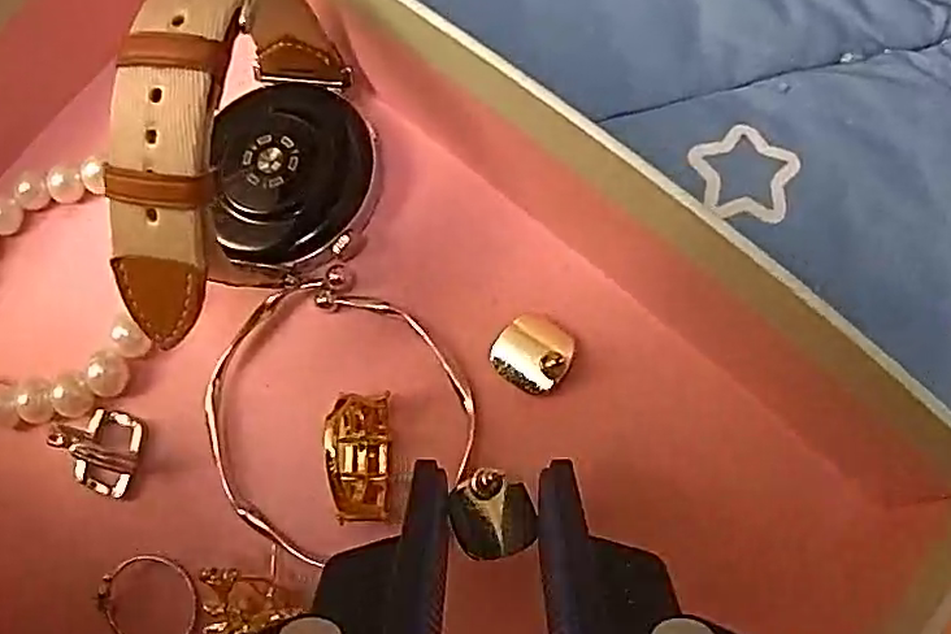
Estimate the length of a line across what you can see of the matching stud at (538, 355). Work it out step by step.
Actual size ~ 1.4 cm
Endpoints: (501, 331), (567, 375)
Size in the image = sqrt((567 - 501)**2 + (375 - 331)**2) = 79 px
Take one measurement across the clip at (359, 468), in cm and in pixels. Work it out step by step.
Actual size ~ 2.3 cm
Endpoints: (355, 393), (363, 521)
Size in the image = sqrt((363 - 355)**2 + (521 - 393)**2) = 128 px
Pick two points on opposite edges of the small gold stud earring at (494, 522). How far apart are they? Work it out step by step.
Actual size ~ 1.4 cm
Endpoints: (474, 471), (508, 557)
Size in the image = sqrt((508 - 474)**2 + (557 - 471)**2) = 92 px
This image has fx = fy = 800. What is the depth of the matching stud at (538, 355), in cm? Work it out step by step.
Distance = focal length * actual size / size in the image = 800 * 1.4 / 79 = 14.2 cm
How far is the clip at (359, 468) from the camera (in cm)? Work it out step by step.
Distance = focal length * actual size / size in the image = 800 * 2.3 / 128 = 14.4 cm
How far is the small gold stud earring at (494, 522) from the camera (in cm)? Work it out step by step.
Distance = focal length * actual size / size in the image = 800 * 1.4 / 92 = 12.2 cm
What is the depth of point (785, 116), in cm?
15.5
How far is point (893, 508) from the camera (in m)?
0.124
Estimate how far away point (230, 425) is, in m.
0.147
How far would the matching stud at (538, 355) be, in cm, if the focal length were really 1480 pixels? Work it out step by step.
Distance = focal length * actual size / size in the image = 1480 * 1.4 / 79 = 26.2 cm
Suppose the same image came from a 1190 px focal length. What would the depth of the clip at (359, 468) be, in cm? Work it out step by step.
Distance = focal length * actual size / size in the image = 1190 * 2.3 / 128 = 21.4 cm
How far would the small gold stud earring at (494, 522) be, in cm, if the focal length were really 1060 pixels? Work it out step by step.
Distance = focal length * actual size / size in the image = 1060 * 1.4 / 92 = 16.1 cm
